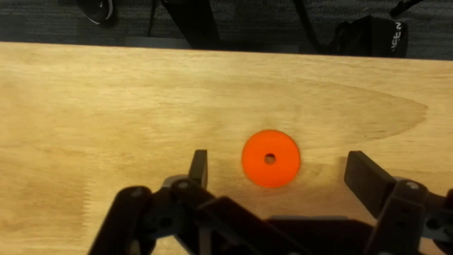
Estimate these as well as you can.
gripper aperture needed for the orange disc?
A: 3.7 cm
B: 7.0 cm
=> A
